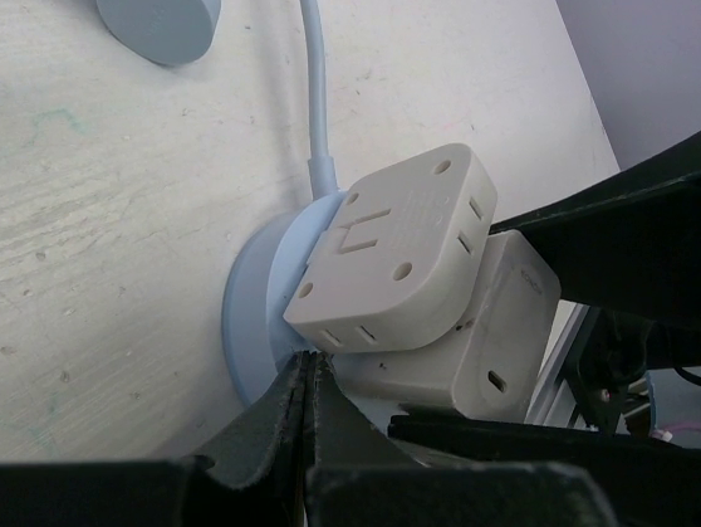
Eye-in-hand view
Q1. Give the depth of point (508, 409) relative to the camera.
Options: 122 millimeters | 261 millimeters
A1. 122 millimeters

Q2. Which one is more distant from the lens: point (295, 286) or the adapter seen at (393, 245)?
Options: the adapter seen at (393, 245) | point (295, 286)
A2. point (295, 286)

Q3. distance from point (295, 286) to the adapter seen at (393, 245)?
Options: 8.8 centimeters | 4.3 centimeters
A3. 4.3 centimeters

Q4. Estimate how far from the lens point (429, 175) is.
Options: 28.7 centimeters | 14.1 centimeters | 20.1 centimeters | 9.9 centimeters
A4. 14.1 centimeters

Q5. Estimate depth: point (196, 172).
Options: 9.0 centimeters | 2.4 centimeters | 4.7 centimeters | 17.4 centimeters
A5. 17.4 centimeters

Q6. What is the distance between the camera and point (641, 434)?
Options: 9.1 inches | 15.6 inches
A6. 15.6 inches

